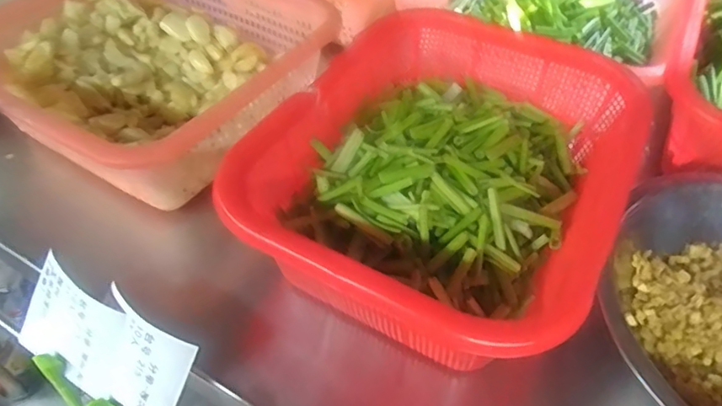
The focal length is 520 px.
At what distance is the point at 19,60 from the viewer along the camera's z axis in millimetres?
362

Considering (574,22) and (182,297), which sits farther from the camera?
(574,22)

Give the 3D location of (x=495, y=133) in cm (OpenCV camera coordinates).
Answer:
(8.2, -4.2, 31.8)

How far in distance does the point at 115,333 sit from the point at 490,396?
0.204 metres

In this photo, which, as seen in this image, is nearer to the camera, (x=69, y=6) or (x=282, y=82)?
(x=282, y=82)

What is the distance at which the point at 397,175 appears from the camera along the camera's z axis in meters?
0.292

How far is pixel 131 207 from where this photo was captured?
35.2 centimetres

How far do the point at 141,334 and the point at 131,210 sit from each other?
12.5cm

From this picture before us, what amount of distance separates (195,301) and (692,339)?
0.980ft

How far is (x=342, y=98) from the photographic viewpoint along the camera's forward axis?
332 mm

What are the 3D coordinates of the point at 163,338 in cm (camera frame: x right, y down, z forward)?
(-9.4, 6.4, 25.1)

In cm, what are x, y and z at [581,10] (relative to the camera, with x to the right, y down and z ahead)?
(17.3, -15.1, 40.8)

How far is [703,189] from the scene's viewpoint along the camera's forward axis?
0.308 m

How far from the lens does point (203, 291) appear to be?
14.04 inches

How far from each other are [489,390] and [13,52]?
37.9cm

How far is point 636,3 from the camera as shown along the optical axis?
0.467m

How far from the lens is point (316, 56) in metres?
0.344

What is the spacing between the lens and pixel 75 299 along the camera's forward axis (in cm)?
26.6

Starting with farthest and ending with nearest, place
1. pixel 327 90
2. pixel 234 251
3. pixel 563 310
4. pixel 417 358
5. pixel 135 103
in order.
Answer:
pixel 135 103
pixel 234 251
pixel 327 90
pixel 417 358
pixel 563 310

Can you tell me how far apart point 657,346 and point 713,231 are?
9.0 cm

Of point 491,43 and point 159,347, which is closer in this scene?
point 159,347

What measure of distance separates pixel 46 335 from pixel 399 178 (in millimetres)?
209

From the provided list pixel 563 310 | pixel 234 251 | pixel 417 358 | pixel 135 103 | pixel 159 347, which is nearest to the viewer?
pixel 563 310
